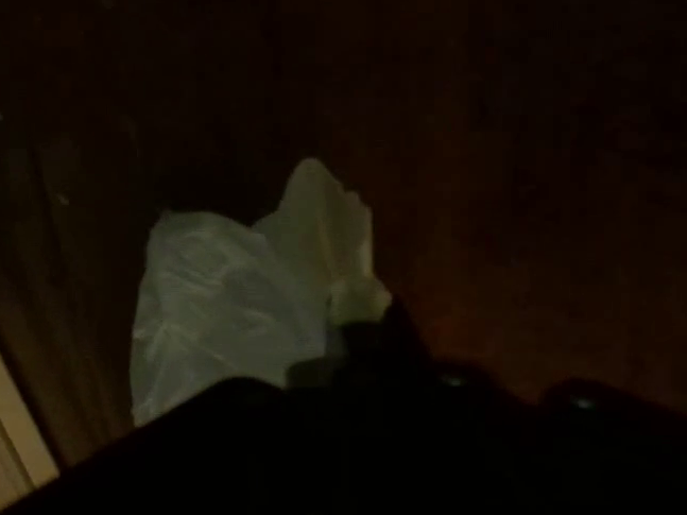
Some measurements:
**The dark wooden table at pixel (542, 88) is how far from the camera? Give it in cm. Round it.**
16cm

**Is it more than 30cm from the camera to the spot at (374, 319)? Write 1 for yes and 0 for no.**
0

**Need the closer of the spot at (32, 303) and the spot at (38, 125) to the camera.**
the spot at (38, 125)

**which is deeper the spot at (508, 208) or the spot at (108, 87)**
the spot at (108, 87)

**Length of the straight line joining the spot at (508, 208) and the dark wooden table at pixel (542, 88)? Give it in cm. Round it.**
3cm

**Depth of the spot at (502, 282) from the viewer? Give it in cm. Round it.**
19cm

